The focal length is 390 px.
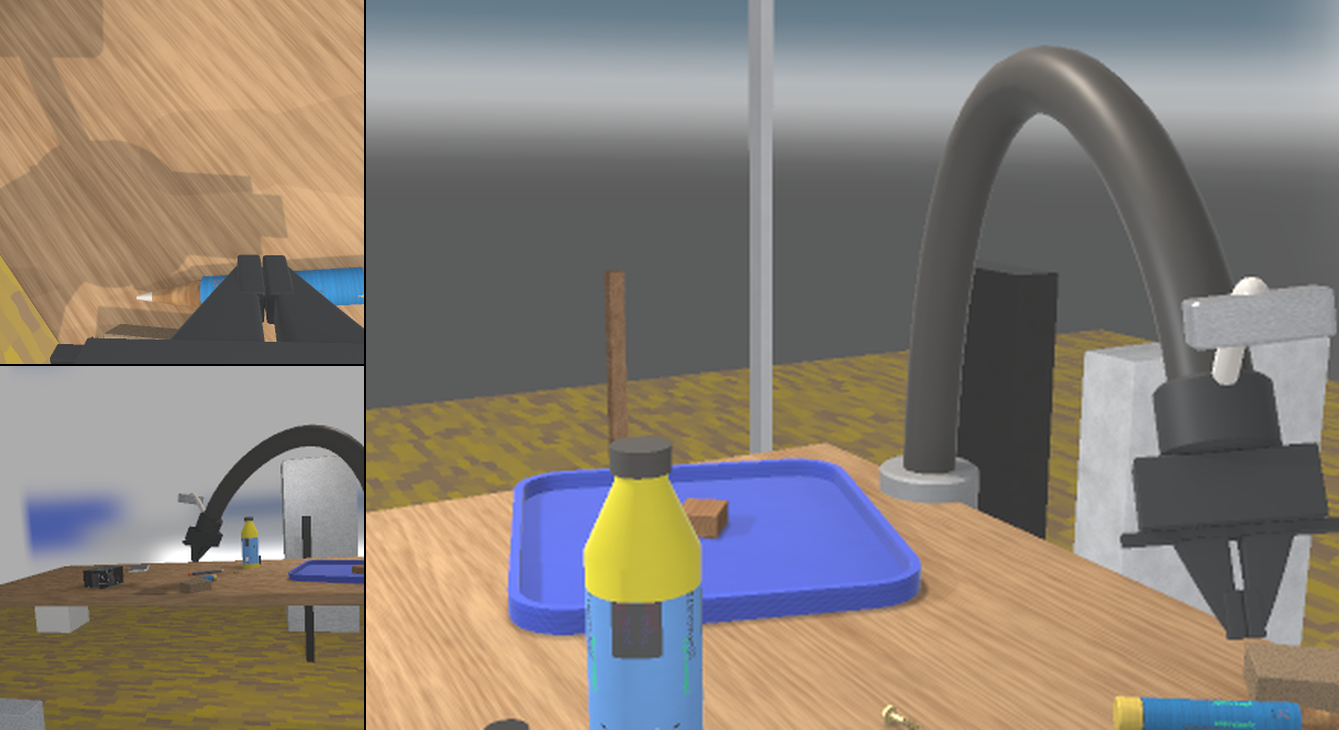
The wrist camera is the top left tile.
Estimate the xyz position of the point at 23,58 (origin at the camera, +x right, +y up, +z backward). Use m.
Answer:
(-0.103, 0.081, -0.271)

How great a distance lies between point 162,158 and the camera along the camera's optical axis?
23.8 cm

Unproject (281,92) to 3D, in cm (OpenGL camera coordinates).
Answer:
(5.9, 5.2, -22.4)

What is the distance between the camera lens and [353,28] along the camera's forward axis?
0.218m

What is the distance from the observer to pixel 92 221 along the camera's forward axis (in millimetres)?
244

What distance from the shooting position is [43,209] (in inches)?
9.98

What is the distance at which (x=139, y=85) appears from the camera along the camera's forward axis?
0.248 metres

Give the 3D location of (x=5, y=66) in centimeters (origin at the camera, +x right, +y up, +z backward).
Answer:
(-11.6, 7.7, -27.4)

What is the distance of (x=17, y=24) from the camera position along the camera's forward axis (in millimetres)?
276

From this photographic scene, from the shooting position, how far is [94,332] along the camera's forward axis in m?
0.235

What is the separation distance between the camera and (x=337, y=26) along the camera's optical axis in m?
0.220

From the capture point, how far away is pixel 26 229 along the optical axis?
0.255 meters
